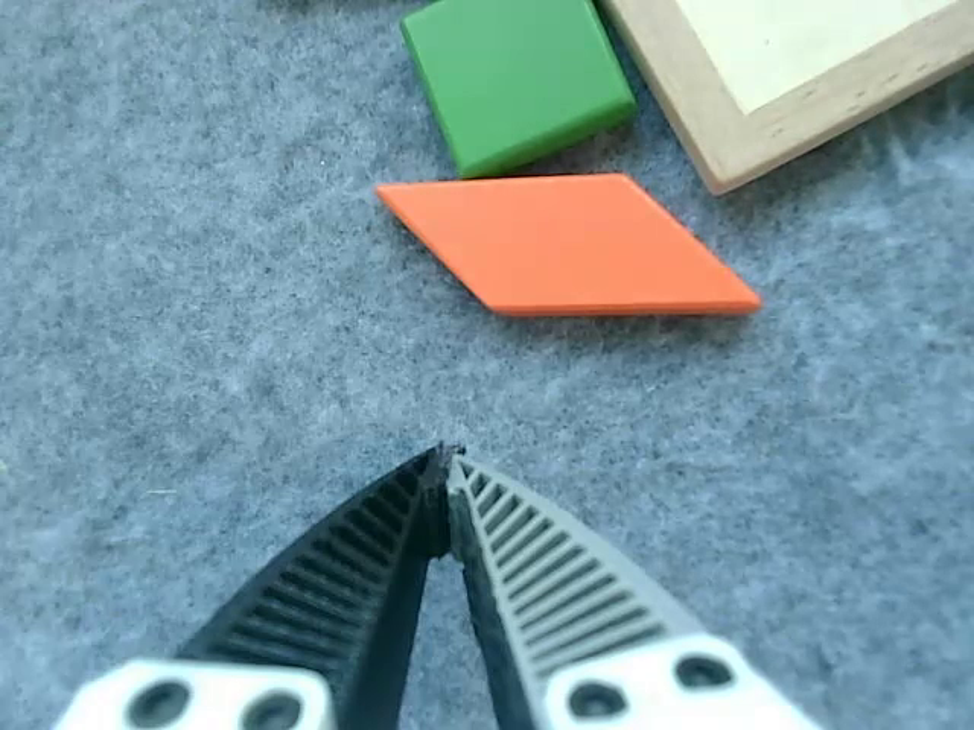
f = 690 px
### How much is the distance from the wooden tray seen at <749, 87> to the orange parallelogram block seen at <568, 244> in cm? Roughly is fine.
approx. 4 centimeters

